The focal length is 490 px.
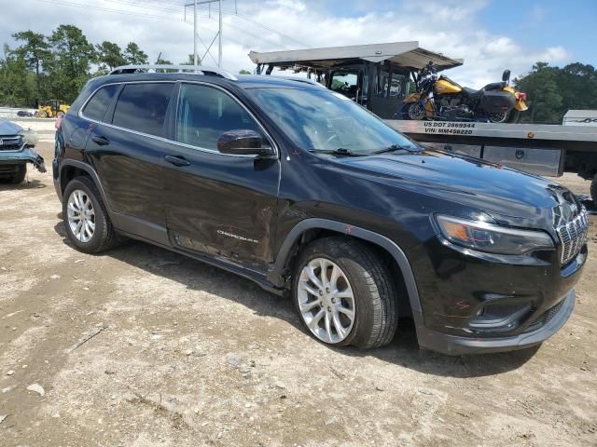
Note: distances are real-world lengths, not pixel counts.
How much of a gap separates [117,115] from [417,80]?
7.46 metres

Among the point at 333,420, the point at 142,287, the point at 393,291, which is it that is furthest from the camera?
the point at 142,287

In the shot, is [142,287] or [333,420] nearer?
[333,420]

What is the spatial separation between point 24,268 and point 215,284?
1.87 m

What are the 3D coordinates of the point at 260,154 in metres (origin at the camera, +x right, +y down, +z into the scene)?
(-0.26, -0.48, 3.35)

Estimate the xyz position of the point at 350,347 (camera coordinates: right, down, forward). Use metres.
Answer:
(0.34, 0.82, 3.20)

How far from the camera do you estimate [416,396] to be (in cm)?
275

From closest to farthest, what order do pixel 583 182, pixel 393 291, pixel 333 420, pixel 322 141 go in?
1. pixel 333 420
2. pixel 393 291
3. pixel 322 141
4. pixel 583 182

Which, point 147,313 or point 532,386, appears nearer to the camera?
point 532,386

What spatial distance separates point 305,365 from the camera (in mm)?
3002

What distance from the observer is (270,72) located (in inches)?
434

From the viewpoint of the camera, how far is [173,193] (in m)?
3.92

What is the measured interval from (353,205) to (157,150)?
1.92m

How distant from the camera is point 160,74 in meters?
4.30

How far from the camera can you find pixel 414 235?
8.91 ft

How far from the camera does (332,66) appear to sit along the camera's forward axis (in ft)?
33.8

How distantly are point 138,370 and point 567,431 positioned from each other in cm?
237

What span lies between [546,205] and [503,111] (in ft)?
23.6

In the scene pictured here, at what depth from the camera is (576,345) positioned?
3426 millimetres

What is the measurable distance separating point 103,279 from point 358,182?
2.60m

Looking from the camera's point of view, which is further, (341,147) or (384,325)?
(341,147)

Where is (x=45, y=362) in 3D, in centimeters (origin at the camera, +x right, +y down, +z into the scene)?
(-154, 85, 296)

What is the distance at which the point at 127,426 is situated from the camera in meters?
2.41
